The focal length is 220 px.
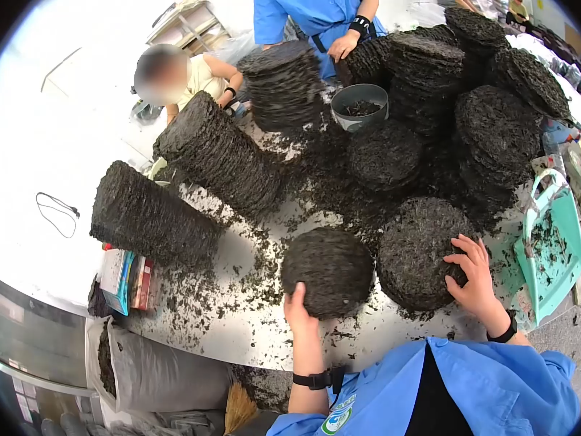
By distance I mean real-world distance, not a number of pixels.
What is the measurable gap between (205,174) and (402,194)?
0.510 m

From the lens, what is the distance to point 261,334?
556 millimetres

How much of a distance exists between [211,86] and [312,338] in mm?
1250

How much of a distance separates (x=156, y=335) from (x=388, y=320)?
910 millimetres

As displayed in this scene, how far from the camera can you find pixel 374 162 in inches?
20.40

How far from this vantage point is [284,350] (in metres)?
0.508

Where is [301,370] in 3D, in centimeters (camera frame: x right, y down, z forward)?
(1.9, 29.8, 36.7)

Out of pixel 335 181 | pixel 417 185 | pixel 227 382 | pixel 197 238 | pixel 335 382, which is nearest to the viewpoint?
pixel 335 382

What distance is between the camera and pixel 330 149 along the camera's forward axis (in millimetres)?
692

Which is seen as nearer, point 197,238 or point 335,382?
point 335,382

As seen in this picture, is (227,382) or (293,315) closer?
(293,315)

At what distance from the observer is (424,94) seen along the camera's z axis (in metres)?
0.436

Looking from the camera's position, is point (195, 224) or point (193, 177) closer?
point (193, 177)

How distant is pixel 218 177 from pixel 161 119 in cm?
150.7

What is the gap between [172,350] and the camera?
38.79 inches

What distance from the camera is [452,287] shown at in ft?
0.979

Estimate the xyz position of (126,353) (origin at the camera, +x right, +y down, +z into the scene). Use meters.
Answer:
(-0.792, 0.632, 0.704)

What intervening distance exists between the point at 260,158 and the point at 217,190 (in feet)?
0.515

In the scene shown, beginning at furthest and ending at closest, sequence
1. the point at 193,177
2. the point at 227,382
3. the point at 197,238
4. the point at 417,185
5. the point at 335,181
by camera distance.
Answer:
the point at 227,382 > the point at 197,238 > the point at 335,181 > the point at 193,177 > the point at 417,185

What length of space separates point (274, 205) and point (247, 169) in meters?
0.171

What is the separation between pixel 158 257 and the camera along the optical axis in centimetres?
83.8

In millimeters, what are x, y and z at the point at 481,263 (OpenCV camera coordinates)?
(330, 76, 275)

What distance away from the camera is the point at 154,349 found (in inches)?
34.62
